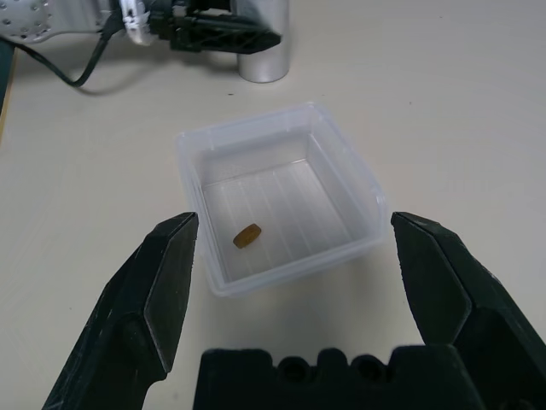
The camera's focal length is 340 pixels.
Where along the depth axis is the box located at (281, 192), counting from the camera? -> 246 millimetres
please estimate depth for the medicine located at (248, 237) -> 215 millimetres
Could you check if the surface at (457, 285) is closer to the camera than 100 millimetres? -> yep
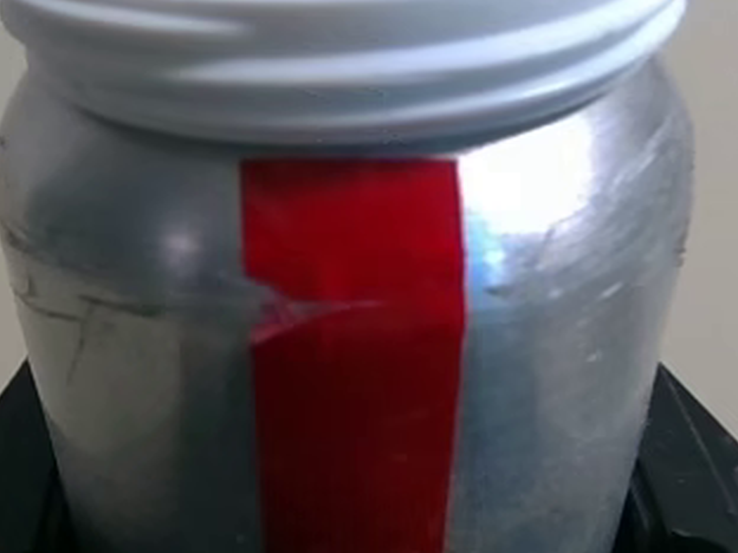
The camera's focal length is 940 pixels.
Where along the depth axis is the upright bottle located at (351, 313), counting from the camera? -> 62 millimetres
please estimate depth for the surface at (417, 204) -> 63 millimetres
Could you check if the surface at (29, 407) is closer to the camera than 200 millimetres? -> yep
